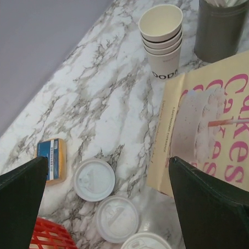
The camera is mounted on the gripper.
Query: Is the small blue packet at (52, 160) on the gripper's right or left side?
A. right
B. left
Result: B
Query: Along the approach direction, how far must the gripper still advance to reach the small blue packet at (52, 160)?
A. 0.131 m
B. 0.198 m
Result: B
